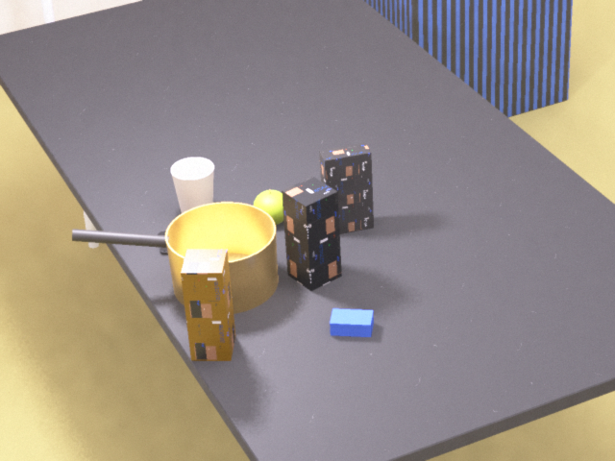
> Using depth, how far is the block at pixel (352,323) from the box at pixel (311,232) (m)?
The Euclidean distance from the block at pixel (352,323) to the box at pixel (311,232) measures 0.18 m.
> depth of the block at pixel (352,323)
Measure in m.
The image puts the block at pixel (352,323) at a depth of 2.68 m.
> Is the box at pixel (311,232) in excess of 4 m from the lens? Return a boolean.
False
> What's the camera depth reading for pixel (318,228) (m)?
Measured from the camera, pixel (318,228) is 2.75 m away.
